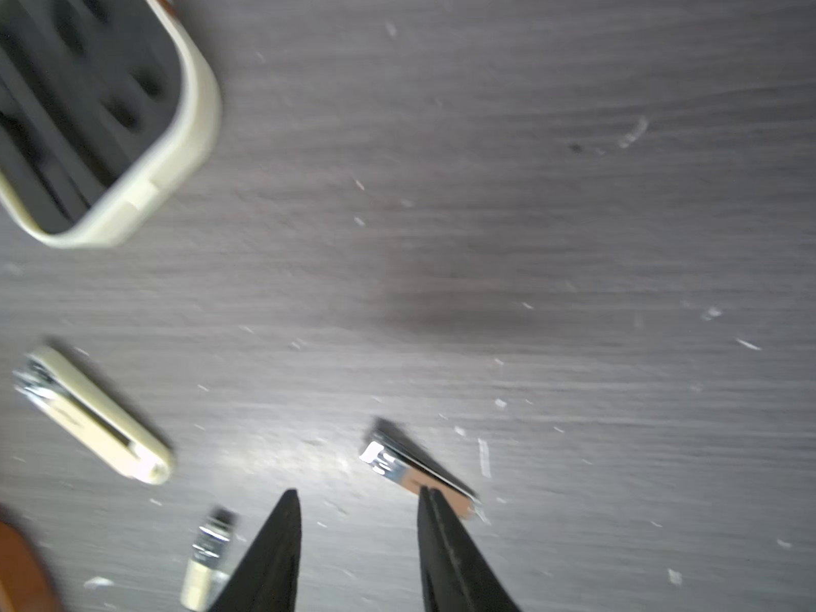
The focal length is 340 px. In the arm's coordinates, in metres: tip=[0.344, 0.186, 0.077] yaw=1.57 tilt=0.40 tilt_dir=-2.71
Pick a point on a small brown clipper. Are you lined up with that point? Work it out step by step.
Small brown clipper: pixel (417, 469)
Where the gripper would land: (400, 410)
Error right in the picture ≈ 0.008 m
Error up in the picture ≈ -0.027 m
Picture right, in the arm's axes = (cos(yaw), sin(yaw)) = (cos(1.57), sin(1.57)) = (0.001, 1.000)
Picture up, in the arm's axes = (-sin(yaw), cos(yaw)) = (-1.000, 0.001)
Move = error right × picture right + error up × picture up = 0.008 × (0.001, 1.000) + (-0.027) × (-1.000, 0.001) = (0.027, 0.008) m
Target = tip + move = (0.344, 0.186) + (0.027, 0.008) = (0.371, 0.194) m
Distance to move = √(0.027² + 0.008²) = 0.028 m
Lined up (within 0.02 m)? 0.028 ≥ 0.02, so no
